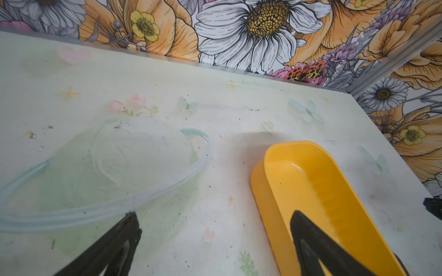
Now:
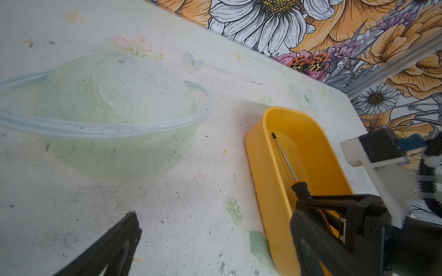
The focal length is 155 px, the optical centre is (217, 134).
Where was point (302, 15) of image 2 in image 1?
[291, 33]
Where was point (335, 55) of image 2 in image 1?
[332, 60]
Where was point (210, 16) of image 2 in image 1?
[200, 52]
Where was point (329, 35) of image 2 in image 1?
[321, 44]
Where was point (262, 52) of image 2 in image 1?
[256, 72]
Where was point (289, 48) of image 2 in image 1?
[283, 63]
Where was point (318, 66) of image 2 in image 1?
[315, 73]
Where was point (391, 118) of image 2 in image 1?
[404, 113]
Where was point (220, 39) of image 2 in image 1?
[212, 72]
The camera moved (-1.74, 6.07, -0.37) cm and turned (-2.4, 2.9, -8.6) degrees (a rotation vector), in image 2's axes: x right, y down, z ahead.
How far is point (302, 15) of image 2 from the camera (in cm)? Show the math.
Match in image 1: (291, 33)
Lens distortion: small, but non-square pixels can throw off triangulation
Depth: about 42.2 cm
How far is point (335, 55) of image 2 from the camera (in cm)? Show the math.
Match in image 1: (332, 60)
Lens distortion: small, but non-square pixels can throw off triangulation
Depth: about 53.9 cm
